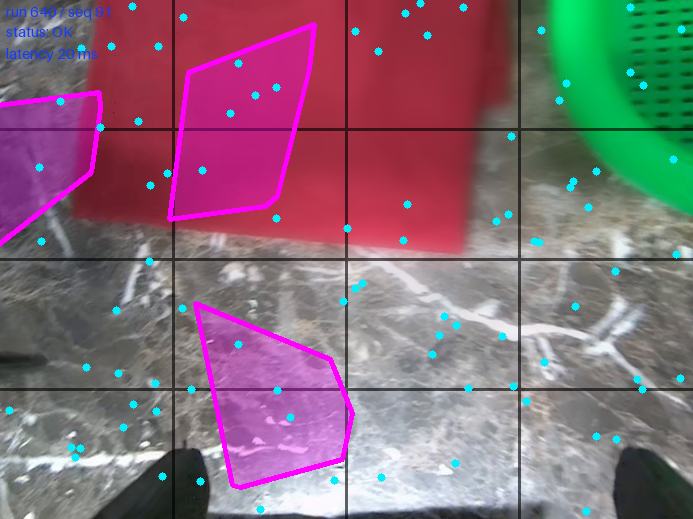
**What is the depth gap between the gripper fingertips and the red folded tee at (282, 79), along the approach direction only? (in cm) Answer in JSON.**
{"answer_cm": 22}

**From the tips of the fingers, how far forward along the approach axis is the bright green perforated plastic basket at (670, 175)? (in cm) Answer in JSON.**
{"answer_cm": 7}

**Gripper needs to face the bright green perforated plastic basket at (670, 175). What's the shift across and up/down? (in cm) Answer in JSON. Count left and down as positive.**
{"left_cm": -8, "down_cm": -3}

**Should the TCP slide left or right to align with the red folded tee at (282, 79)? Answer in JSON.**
{"answer": "left"}

